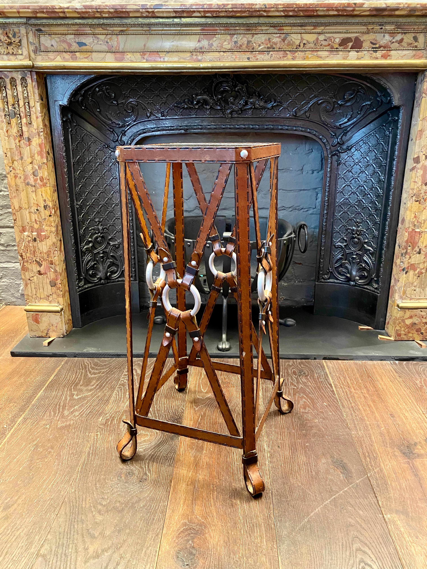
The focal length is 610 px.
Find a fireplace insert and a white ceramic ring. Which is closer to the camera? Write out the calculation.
Fireplace insert: at (243, 112), depth ≈ 188.7 cm
White ceramic ring: at (192, 291), depth ≈ 127.5 cm
Compare the depths: 127.5 < 188.7
Answer: white ceramic ring
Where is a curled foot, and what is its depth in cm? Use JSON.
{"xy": [127, 443], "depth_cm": 137.8}
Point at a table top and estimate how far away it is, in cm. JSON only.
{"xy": [199, 152], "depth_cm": 118.9}
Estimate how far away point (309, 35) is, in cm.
162.8
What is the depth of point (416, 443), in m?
1.431
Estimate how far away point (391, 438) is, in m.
1.444
